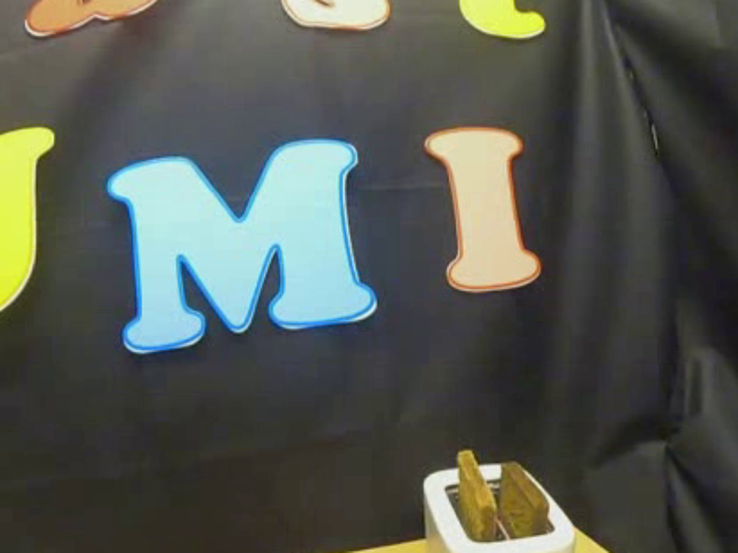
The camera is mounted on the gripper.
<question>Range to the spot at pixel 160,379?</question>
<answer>roughly 0.756 metres</answer>
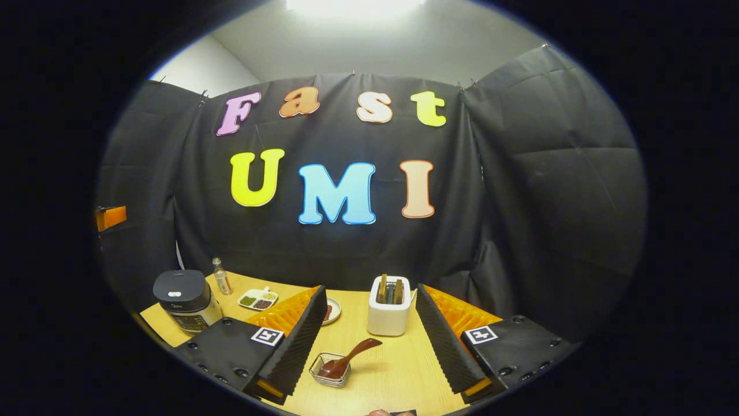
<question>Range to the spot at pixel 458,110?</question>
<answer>roughly 0.849 metres</answer>
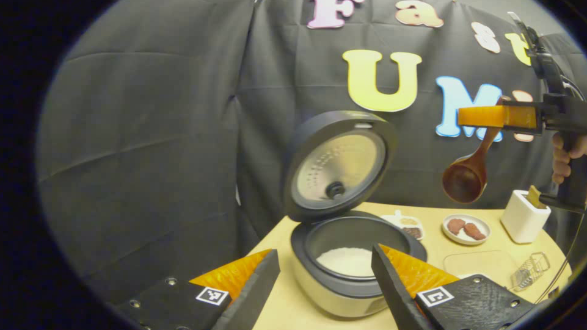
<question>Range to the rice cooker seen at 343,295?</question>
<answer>roughly 0.240 metres</answer>
